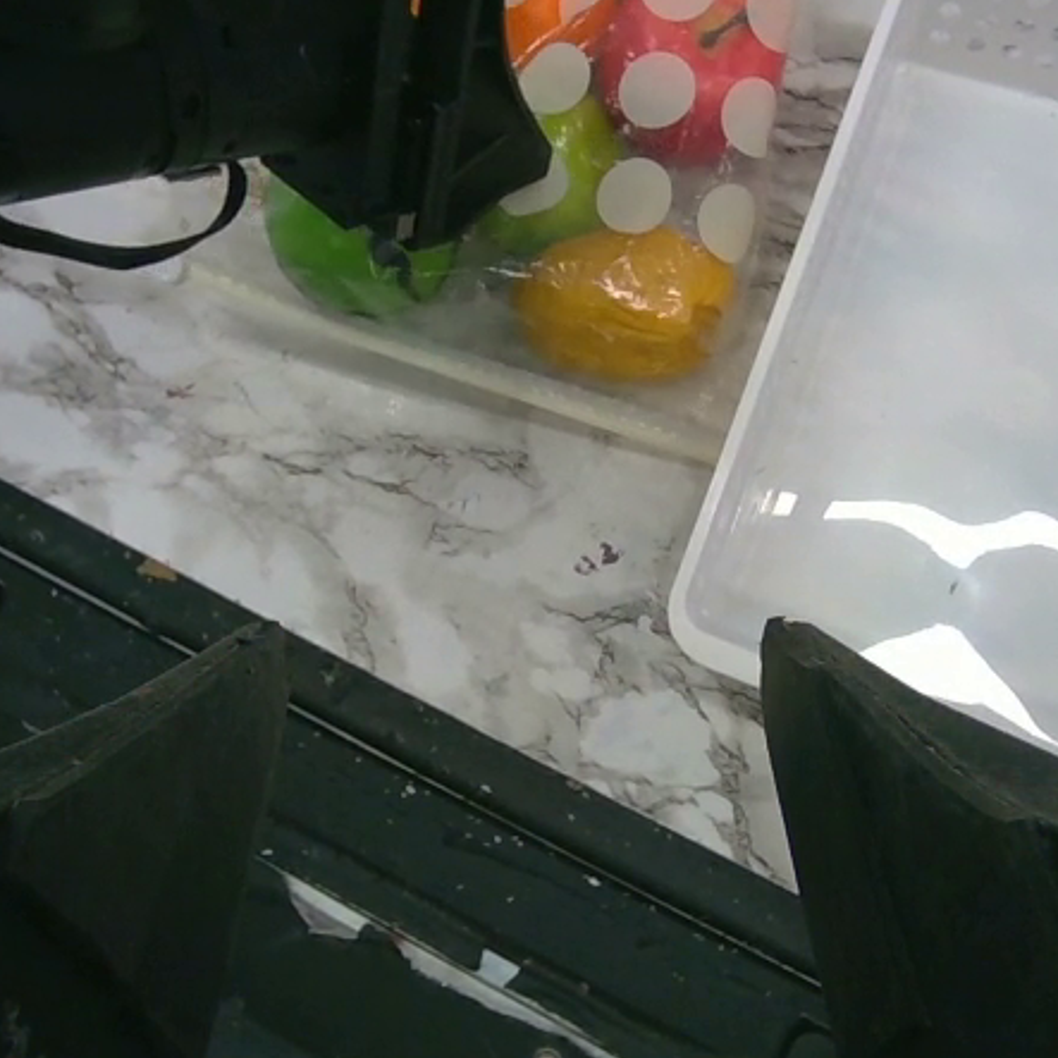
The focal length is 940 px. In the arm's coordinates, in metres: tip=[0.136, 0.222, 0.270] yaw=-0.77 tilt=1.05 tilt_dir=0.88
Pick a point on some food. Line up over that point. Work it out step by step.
Food: pixel (622, 306)
Spot straight below the gripper: (648, 674)
Offset right in the picture ≈ -0.001 m
Offset up in the picture ≈ 0.140 m
Picture right, in the arm's axes = (cos(yaw), sin(yaw)) = (cos(-0.77), sin(-0.77)) = (0.718, -0.696)
Picture up, in the arm's axes = (-sin(yaw), cos(yaw)) = (0.696, 0.718)
Move = offset right · picture right + offset up · picture up = -0.001 · (0.718, -0.696) + 0.140 · (0.696, 0.718) = (0.097, 0.101) m
New position = tip + move = (0.136, 0.222) + (0.097, 0.101) = (0.233, 0.323) m
Length of the move = √(0.097² + 0.101²) = 0.140 m
Lined up before moving (within 0.02 m)? 0.140 ≥ 0.02, so no
